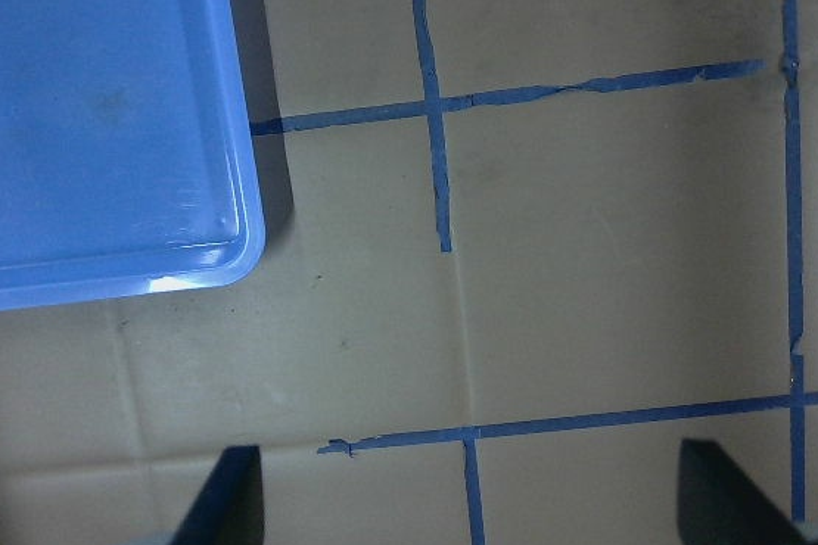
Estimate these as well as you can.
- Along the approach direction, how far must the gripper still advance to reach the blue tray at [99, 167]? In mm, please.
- 319 millimeters or so.
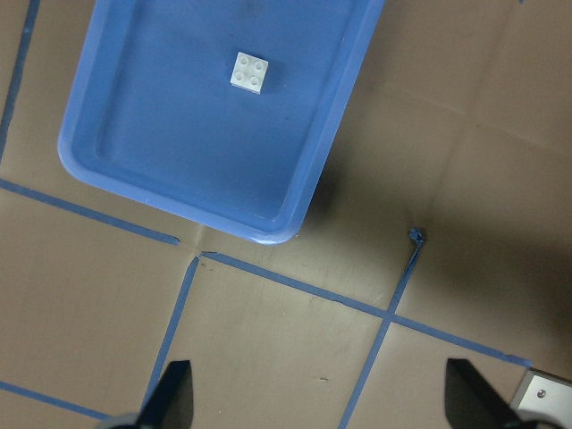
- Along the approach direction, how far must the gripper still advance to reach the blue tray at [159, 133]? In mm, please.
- 319 millimeters or so.
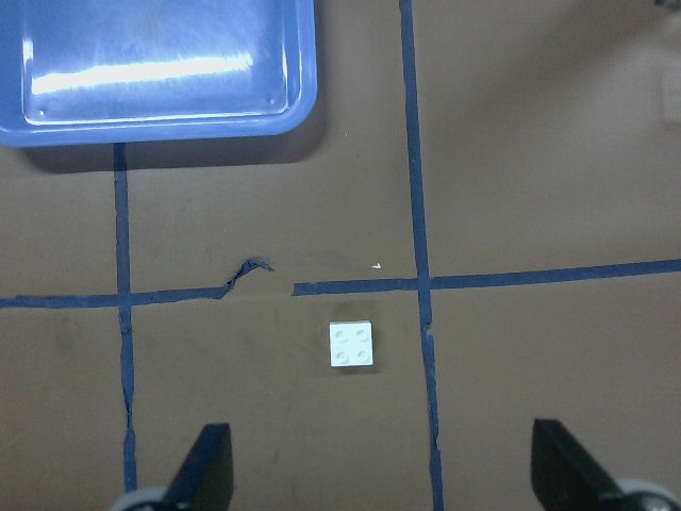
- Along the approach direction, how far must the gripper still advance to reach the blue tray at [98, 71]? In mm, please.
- 260 millimeters or so.
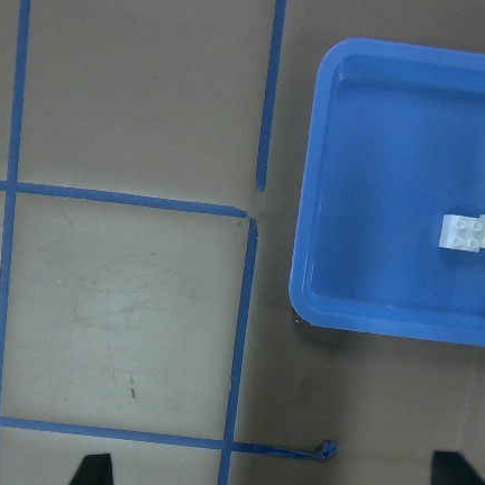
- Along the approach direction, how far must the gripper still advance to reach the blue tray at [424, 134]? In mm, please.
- 361 millimeters or so.
